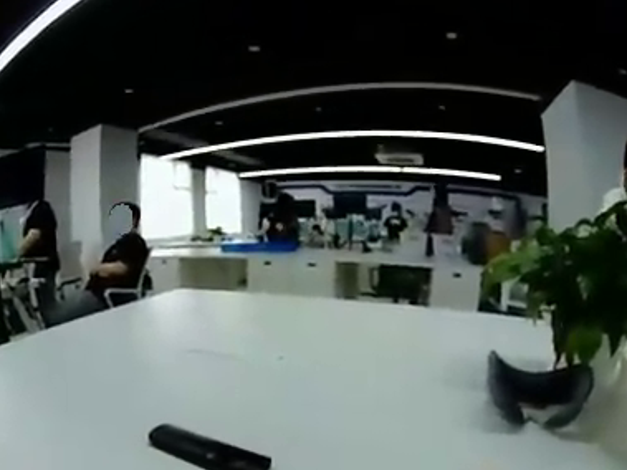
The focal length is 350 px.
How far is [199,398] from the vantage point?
44.1cm

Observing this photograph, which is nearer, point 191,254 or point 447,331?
point 447,331

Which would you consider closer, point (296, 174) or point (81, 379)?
point (81, 379)

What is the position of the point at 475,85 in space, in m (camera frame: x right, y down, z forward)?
(1.592, -1.537, 2.947)

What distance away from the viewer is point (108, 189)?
3.401 meters

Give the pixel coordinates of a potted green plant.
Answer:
(593, 292)

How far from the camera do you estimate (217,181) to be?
538.6 cm

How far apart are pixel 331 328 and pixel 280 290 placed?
2022mm

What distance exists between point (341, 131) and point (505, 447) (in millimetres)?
4632

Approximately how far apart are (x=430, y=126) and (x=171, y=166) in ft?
12.338

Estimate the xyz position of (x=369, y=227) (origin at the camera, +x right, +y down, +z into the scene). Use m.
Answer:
(0.859, -0.132, 5.336)

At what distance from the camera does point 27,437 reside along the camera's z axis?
27.1 cm

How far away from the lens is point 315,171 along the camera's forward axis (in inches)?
219.04

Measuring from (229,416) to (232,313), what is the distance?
21.71 inches

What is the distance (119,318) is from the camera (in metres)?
0.859

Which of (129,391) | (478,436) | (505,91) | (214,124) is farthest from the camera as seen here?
(214,124)

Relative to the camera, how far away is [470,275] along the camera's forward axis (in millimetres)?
2418

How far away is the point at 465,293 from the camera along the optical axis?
2.422 m
